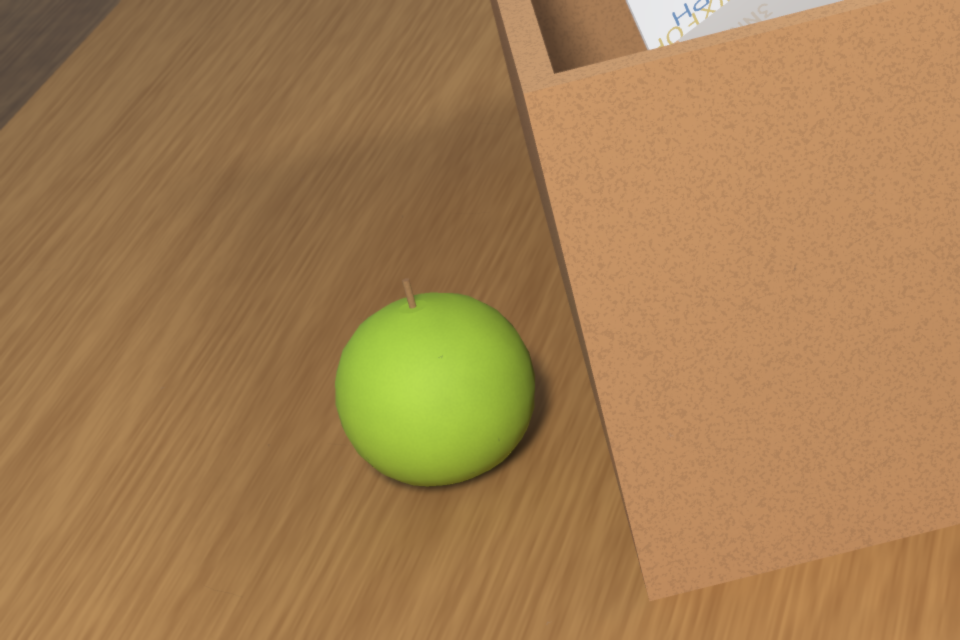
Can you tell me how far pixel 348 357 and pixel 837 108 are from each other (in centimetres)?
21.9

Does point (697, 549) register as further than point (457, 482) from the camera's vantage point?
No

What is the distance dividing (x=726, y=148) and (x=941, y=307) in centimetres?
8.4

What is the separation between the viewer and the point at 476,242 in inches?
46.41

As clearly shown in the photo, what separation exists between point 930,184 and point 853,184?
0.074 feet

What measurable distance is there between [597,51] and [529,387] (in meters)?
0.288

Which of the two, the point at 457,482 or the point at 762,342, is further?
the point at 457,482

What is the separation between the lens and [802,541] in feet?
2.894

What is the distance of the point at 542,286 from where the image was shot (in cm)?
112.2

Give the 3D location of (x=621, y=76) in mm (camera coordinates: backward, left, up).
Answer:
(-818, -40, 69)

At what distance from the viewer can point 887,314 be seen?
0.854 meters

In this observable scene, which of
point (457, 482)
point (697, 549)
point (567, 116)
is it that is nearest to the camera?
point (567, 116)

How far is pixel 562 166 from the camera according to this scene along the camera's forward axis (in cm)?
82.8

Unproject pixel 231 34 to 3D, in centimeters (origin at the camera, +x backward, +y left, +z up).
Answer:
(-151.6, 13.1, 15.0)

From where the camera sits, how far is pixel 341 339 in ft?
3.683

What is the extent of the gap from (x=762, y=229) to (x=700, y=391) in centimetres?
5.4

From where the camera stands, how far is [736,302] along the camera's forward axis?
849mm

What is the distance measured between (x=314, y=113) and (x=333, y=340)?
0.886 ft

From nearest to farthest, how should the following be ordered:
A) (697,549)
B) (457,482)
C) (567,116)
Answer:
(567,116)
(697,549)
(457,482)

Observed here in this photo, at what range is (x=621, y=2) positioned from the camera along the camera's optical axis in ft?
3.996

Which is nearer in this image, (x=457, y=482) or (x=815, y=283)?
(x=815, y=283)

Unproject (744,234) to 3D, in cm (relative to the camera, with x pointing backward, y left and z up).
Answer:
(-84.0, -7.7, 2.5)

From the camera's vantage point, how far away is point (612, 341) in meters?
0.851
